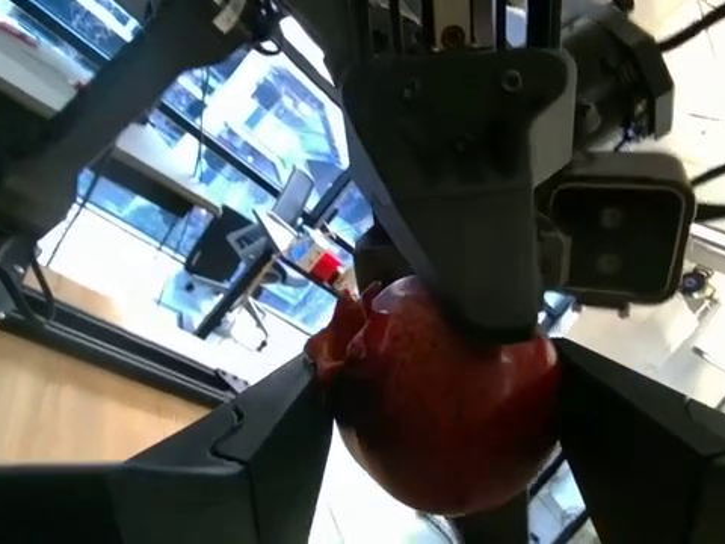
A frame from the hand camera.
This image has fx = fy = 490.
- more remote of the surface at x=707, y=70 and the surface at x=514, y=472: The surface at x=707, y=70.
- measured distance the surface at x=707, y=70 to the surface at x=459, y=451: 3710 millimetres.
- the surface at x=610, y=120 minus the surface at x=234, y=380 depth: -530 millimetres.
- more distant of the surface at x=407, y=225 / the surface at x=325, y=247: The surface at x=325, y=247.
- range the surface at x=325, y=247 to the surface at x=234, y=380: 1662 millimetres.
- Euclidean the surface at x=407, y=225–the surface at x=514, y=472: 51 millimetres.
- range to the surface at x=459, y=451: 83 millimetres.
